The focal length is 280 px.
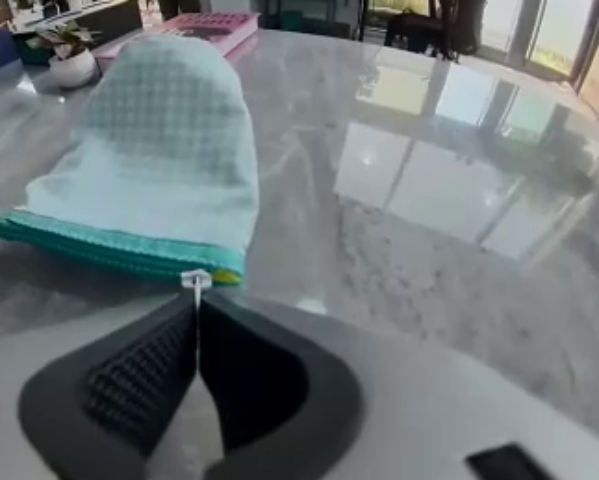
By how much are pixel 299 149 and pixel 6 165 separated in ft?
0.867

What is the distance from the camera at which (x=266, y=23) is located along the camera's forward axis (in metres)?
2.463

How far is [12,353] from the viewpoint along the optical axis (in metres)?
0.094

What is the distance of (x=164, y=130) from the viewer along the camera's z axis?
152 mm

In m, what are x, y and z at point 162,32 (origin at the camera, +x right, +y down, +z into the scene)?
(-0.185, -0.300, 0.295)

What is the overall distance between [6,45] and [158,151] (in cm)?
64.3

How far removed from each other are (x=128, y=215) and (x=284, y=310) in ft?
0.311

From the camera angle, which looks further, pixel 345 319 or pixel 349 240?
pixel 349 240

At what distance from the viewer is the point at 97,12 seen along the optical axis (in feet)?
0.960

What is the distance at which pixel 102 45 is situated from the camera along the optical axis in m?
0.342

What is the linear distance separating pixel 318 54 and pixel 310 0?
2.827 meters

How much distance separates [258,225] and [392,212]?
0.278 feet

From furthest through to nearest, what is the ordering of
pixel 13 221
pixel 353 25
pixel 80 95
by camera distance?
pixel 353 25, pixel 80 95, pixel 13 221

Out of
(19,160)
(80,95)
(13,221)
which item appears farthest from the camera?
(80,95)

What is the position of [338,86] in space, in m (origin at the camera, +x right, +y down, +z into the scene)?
(0.051, -0.160, 0.280)

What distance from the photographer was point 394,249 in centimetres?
17.0

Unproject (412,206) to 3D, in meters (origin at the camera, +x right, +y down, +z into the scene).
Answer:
(0.074, -0.019, 0.191)

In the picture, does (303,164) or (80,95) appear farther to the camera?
(80,95)

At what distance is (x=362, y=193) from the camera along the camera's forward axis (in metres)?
0.192

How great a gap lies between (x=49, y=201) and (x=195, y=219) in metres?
0.091

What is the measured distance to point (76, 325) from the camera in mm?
112

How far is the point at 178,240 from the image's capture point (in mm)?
132

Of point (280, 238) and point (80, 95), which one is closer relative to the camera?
point (280, 238)
